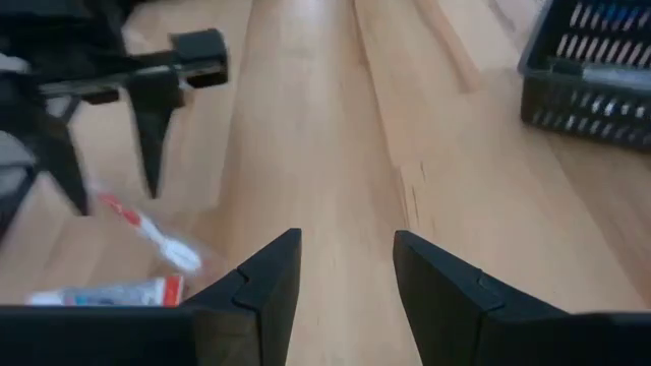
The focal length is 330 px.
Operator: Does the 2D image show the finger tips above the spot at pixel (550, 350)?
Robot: Yes
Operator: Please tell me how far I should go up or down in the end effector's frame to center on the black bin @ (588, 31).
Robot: Up by 3.1 in
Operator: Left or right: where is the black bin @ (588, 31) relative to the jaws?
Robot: Right
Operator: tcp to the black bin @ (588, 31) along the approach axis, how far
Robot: 7.5 in
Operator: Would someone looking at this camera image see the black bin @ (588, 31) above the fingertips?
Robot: Yes
